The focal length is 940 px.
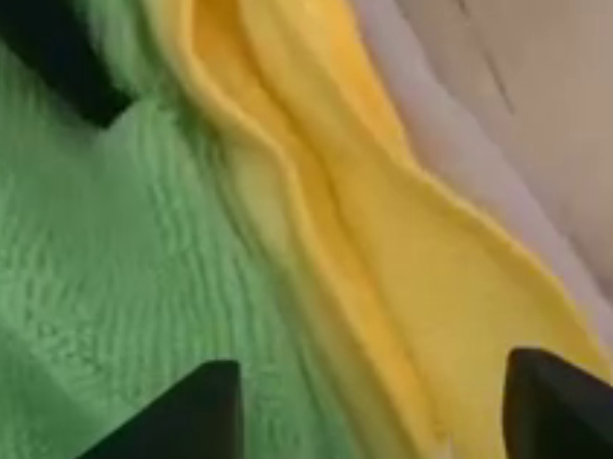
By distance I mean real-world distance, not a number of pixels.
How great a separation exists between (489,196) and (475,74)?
1.45 inches

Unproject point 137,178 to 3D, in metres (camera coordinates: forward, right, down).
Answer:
(0.151, -0.027, -0.008)

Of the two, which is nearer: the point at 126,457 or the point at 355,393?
the point at 126,457

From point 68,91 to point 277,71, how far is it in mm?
35

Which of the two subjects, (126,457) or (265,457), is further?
(265,457)

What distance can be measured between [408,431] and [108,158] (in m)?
0.065

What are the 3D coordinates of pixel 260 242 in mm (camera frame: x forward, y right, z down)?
(146, -7, 2)

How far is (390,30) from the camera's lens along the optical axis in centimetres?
15.5

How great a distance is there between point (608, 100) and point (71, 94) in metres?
0.094

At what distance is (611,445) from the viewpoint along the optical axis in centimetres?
8.0

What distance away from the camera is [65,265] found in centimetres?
15.3

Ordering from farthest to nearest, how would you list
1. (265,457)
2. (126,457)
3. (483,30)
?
(483,30) > (265,457) > (126,457)

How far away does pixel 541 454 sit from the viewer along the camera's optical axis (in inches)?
3.67

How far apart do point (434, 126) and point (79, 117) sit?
0.192ft

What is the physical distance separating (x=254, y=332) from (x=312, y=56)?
0.138ft

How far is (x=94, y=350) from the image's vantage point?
0.148 m

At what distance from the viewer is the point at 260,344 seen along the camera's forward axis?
14.1 cm

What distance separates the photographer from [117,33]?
152 millimetres

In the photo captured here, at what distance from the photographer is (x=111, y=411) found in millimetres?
145

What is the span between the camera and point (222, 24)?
0.479ft

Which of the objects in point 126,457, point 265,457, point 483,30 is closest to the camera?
point 126,457

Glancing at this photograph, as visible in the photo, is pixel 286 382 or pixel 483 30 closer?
pixel 286 382

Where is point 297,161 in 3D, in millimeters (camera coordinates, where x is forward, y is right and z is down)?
(144, -1, -10)
